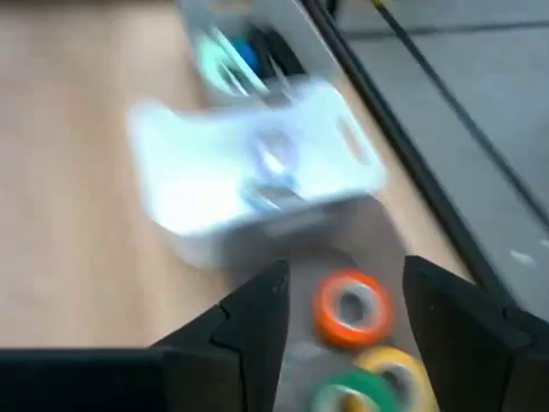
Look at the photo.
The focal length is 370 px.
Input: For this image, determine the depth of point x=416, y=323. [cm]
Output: 9.1 cm
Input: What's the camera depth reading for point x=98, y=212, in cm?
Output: 36.4 cm
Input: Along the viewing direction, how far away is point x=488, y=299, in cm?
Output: 7.2 cm
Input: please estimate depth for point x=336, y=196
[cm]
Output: 30.0 cm
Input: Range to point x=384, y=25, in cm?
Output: 221.5 cm
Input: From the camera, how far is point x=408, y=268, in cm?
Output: 9.8 cm
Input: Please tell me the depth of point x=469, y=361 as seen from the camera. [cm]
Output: 6.6 cm
